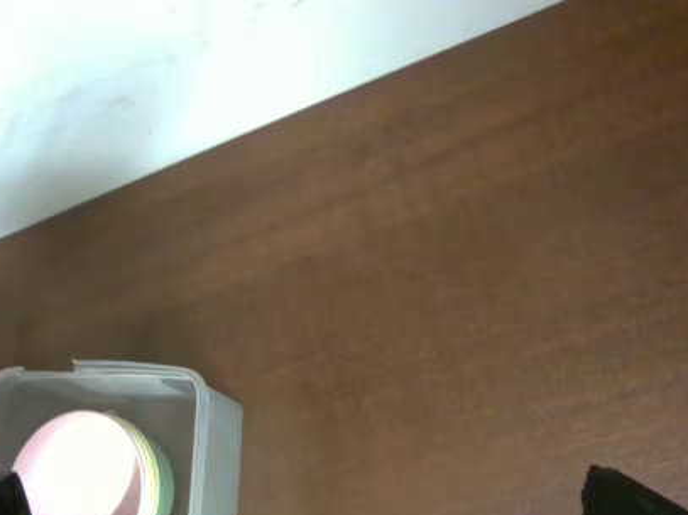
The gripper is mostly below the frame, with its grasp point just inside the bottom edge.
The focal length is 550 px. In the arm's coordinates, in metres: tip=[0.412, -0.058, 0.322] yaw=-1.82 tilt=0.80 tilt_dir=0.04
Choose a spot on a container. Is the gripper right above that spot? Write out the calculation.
Container: at (208, 461)
Spot straight below the gripper: (426, 494)
Gap right in the image ≈ -0.144 m
Gap up in the image ≈ 0.021 m
Image right, in the arm's axes = (cos(yaw), sin(yaw)) = (cos(-1.82), sin(-1.82)) = (-0.247, -0.969)
Image up, in the arm's axes = (-sin(yaw), cos(yaw)) = (0.969, -0.247)
Move = gap right × image right + gap up × image up = -0.144 × (-0.247, -0.969) + 0.021 × (0.969, -0.247) = (0.056, 0.134) m
Target = tip + move = (0.412, -0.058) + (0.056, 0.134) = (0.468, 0.076) m
Length of the move = √(0.056² + 0.134²) = 0.145 m
Lined up (within 0.02 m)? 0.145 ≥ 0.02, so no
